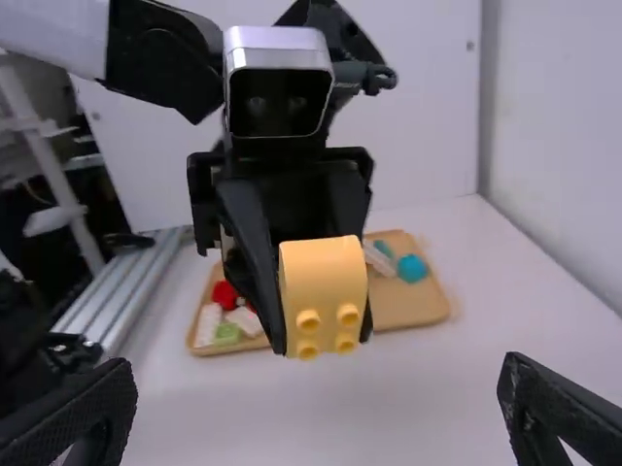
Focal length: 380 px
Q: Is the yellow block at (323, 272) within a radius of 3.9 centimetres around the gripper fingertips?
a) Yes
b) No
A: b
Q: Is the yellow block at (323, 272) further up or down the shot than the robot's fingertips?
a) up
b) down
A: a
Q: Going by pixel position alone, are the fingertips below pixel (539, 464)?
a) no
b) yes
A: a
